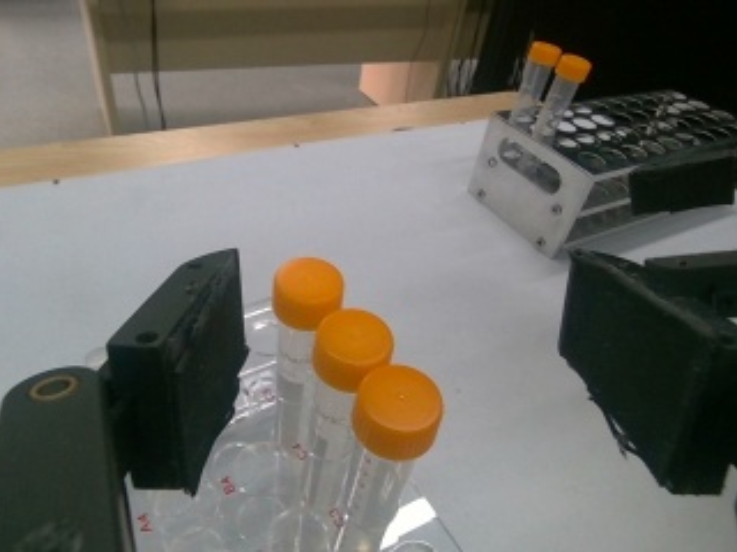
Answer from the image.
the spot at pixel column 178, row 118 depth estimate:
198.7 centimetres
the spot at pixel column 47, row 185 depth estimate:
36.3 centimetres
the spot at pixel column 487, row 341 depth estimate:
30.7 centimetres
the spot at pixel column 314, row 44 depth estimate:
159.3 centimetres
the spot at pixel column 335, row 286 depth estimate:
14.5 centimetres
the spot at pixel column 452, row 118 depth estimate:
61.2 centimetres
